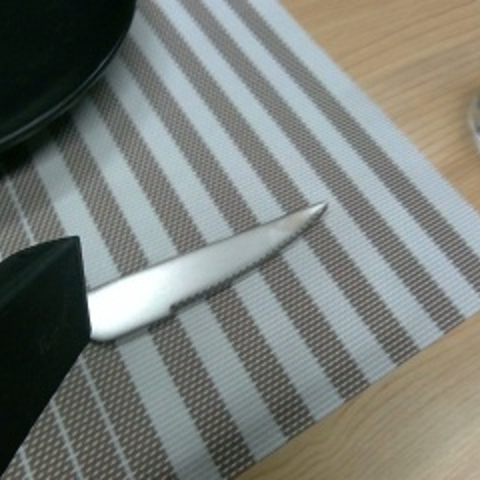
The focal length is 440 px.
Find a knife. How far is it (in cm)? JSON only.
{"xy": [143, 297], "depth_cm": 15.2}
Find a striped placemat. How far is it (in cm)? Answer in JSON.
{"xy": [225, 133], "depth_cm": 19.5}
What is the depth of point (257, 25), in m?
0.23
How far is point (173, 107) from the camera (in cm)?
20.1
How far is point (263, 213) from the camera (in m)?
0.18
